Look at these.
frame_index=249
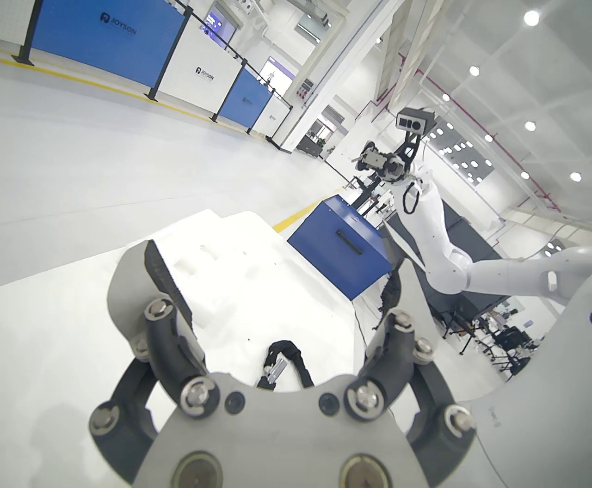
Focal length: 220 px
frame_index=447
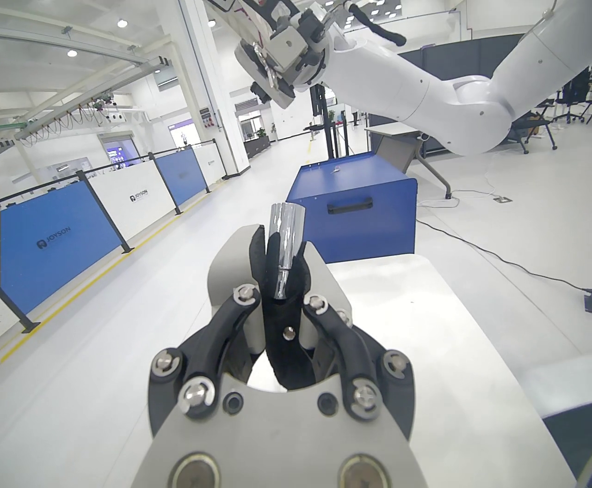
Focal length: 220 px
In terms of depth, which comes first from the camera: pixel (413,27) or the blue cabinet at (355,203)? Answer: the blue cabinet at (355,203)
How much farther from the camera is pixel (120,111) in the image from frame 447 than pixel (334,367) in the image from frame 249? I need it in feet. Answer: 15.6 ft
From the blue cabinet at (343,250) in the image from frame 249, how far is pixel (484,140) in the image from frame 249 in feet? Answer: 27.5 ft
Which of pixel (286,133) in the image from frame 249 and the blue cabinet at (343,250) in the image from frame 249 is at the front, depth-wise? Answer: the blue cabinet at (343,250) in the image from frame 249
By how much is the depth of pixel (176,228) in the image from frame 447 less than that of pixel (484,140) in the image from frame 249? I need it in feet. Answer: 8.5 ft
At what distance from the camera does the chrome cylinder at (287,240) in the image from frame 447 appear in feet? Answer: 0.4 ft
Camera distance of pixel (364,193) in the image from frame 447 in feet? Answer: 2.2 ft
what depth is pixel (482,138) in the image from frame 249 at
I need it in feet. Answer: 20.3 ft
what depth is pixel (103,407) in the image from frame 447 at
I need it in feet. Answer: 3.6 ft
